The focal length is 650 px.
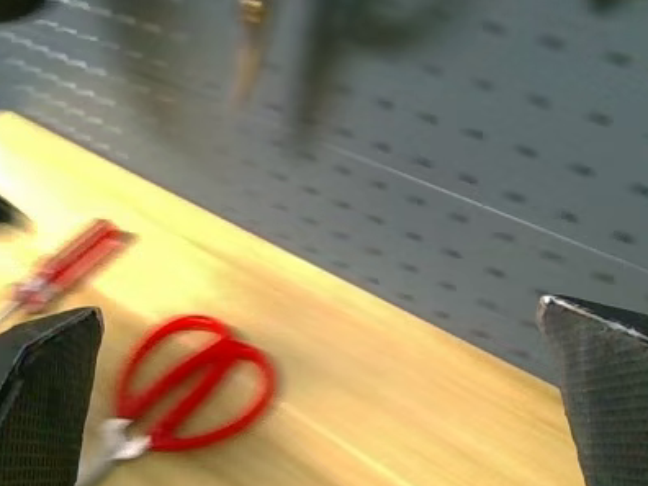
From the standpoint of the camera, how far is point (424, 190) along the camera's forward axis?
0.351 meters

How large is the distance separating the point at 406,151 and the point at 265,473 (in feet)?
0.585

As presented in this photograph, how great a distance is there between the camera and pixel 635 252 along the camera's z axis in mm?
297

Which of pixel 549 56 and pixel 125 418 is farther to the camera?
pixel 125 418

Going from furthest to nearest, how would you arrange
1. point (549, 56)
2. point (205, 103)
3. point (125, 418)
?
1. point (205, 103)
2. point (125, 418)
3. point (549, 56)

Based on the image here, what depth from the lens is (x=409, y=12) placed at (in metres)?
0.290

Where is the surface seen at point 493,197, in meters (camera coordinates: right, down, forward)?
(0.082, -0.022, 0.326)

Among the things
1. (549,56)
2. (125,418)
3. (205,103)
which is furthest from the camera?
(205,103)

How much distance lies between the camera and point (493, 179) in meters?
0.319

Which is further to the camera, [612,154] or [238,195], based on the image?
[238,195]

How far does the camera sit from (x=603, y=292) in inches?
12.61

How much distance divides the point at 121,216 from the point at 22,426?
1.370 ft

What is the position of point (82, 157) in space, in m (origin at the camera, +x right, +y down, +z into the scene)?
(-0.202, -0.071, 0.528)

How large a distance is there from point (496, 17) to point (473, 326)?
184 mm

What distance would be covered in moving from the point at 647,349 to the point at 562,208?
238mm

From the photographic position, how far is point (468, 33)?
0.280 m

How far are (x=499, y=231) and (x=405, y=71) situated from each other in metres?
0.094

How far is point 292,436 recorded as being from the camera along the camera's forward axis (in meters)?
0.328

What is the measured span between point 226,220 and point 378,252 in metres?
0.135

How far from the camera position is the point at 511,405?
34.0 centimetres

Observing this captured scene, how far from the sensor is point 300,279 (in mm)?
417

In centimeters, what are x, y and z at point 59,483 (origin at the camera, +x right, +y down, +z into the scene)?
(-3.4, 3.1, 7.8)
